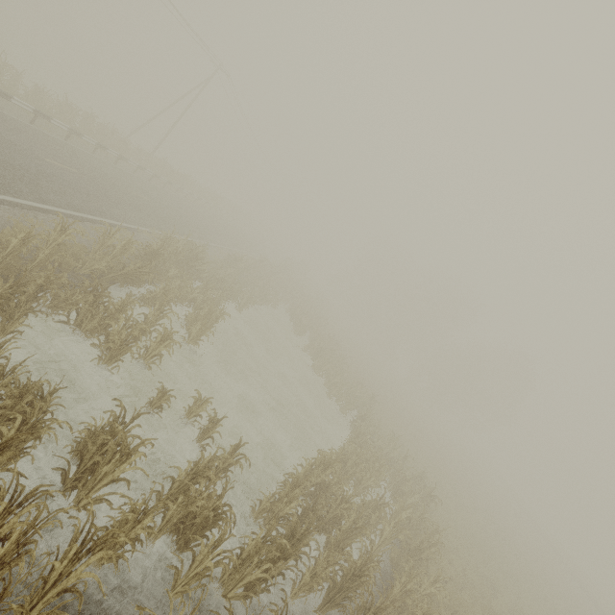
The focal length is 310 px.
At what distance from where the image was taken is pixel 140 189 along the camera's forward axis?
70.1 ft

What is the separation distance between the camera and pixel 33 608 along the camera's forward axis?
13.0 feet

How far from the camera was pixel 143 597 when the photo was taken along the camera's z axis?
17.4 feet

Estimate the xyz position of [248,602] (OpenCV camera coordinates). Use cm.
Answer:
(-126, 630, 655)

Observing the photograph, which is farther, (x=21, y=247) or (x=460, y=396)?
(x=460, y=396)

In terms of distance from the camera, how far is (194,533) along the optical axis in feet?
20.2

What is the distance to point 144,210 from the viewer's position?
61.3 feet

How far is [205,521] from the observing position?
6078mm

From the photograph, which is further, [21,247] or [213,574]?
[21,247]

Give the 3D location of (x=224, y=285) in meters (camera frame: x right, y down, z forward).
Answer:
(-4.86, -1.26, 17.97)

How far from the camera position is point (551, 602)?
21.3 meters

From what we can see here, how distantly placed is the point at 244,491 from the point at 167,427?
2.97m

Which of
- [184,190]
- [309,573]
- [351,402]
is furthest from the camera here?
[184,190]

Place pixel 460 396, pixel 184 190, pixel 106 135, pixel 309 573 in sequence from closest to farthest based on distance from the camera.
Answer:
pixel 309 573, pixel 106 135, pixel 184 190, pixel 460 396

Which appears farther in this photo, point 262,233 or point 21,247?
point 262,233

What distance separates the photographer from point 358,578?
741 centimetres

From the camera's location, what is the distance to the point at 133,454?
571 centimetres

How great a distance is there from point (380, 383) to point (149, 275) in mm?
29649

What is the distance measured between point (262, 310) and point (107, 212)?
42.9 feet
